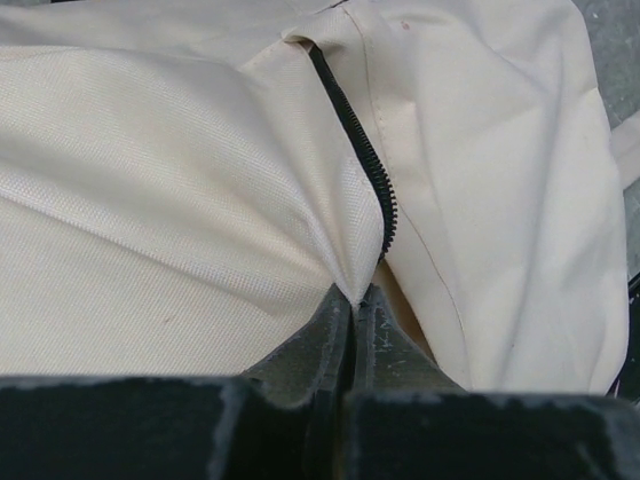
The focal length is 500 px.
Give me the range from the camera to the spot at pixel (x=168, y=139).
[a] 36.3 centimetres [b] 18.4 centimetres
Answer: b
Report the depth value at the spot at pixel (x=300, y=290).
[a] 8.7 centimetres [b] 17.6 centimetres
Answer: b
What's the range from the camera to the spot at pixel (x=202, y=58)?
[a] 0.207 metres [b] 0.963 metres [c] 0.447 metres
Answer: a
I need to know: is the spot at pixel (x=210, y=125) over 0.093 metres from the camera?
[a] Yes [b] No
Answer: a
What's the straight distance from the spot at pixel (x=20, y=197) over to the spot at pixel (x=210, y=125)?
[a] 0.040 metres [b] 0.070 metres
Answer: b
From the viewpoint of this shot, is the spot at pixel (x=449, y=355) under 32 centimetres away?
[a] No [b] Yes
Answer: b
